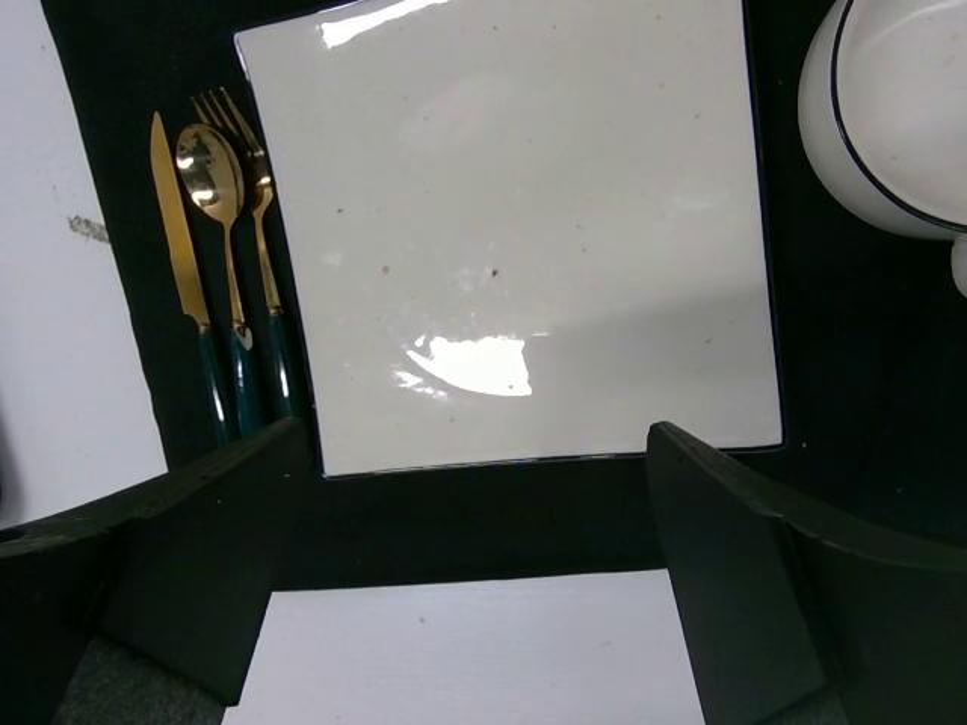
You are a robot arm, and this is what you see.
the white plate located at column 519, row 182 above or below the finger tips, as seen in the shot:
above
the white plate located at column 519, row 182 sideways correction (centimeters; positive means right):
1.4
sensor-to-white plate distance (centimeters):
25.8
